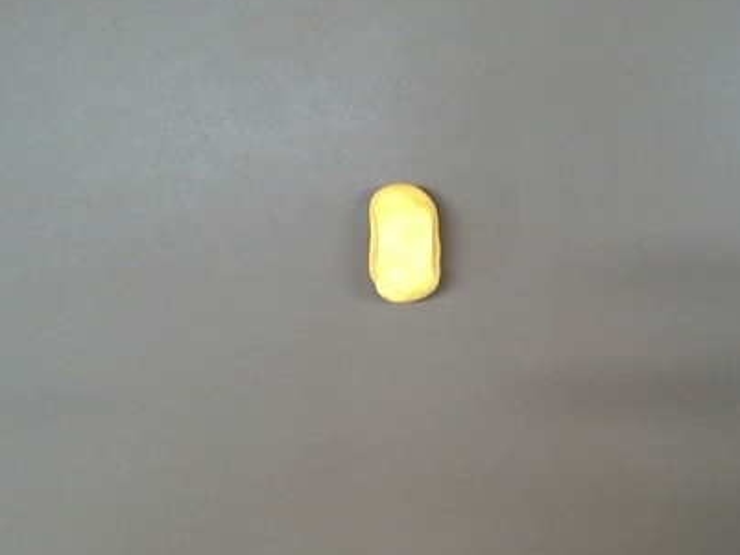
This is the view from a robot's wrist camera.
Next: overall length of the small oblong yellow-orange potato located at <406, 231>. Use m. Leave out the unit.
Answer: 0.090
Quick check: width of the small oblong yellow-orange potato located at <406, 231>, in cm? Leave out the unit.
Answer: 5.4
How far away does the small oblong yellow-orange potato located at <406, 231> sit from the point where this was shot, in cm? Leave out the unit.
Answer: 54.0
